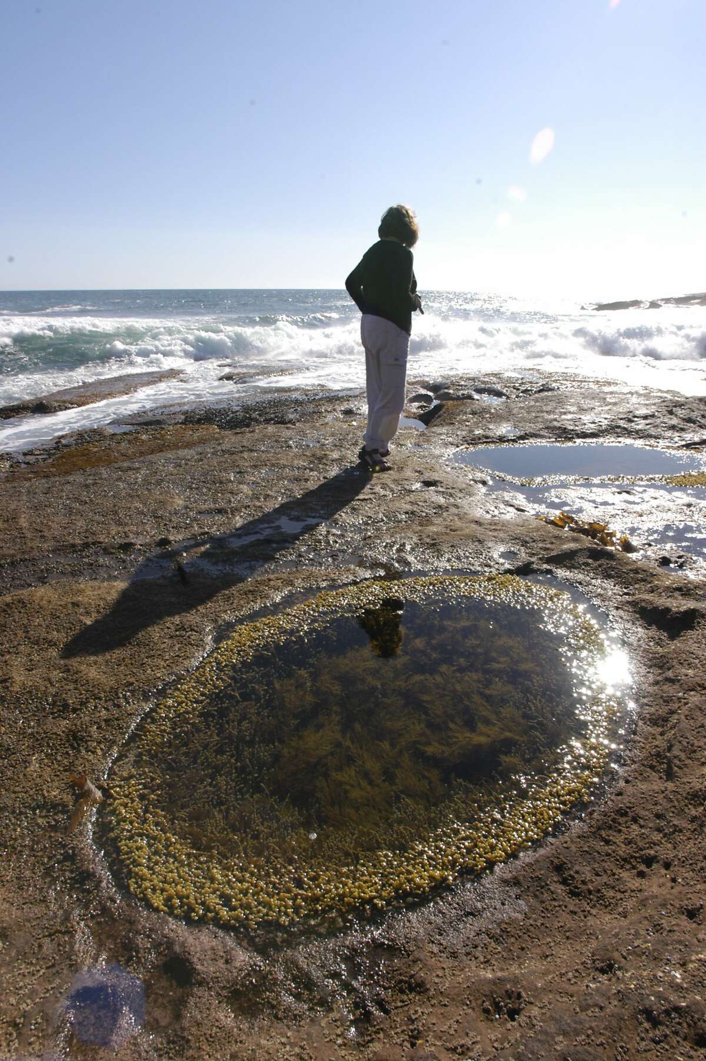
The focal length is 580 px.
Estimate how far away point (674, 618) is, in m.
2.477
